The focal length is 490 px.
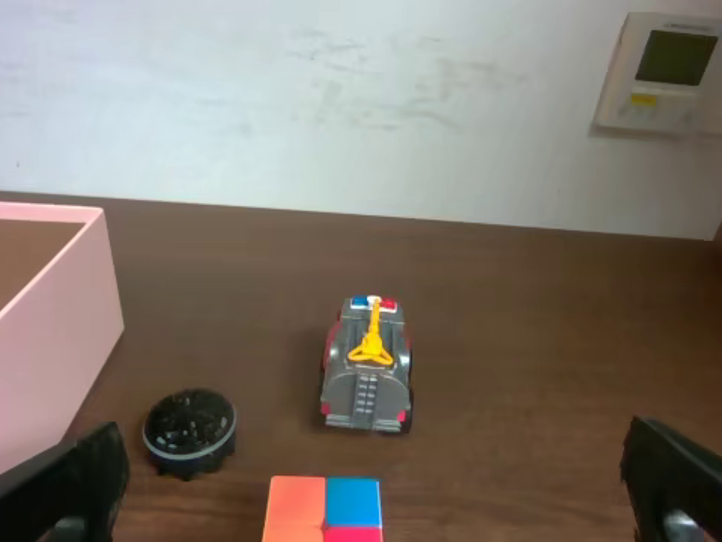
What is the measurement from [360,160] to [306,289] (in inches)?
8.46

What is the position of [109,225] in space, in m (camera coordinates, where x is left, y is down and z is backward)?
(0.278, -0.051, -0.537)

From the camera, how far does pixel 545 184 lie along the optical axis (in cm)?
61.9

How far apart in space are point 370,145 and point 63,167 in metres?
0.370

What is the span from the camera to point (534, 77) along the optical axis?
1.812 ft

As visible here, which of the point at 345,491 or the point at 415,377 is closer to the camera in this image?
the point at 345,491

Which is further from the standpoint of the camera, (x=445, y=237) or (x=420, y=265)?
(x=445, y=237)

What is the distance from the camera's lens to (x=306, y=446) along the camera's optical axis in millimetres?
302

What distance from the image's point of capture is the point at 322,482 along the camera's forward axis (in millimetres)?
224

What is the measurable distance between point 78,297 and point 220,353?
109 mm

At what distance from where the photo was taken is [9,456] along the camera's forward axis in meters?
0.232

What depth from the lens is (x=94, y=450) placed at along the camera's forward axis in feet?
0.280

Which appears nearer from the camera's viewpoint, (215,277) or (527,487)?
(527,487)

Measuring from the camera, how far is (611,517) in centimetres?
27.7

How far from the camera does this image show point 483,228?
62.6 centimetres

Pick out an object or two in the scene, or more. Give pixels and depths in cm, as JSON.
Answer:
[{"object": "thermostat", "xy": [676, 74], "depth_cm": 54.1}, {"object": "black round puck", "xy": [188, 429], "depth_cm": 27.6}, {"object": "toy car", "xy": [367, 369], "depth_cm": 26.4}, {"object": "colour cube", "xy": [324, 509], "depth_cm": 21.2}]

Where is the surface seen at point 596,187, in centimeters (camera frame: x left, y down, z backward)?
(-30.2, -10.7, -62.1)

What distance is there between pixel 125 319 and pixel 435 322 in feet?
0.847
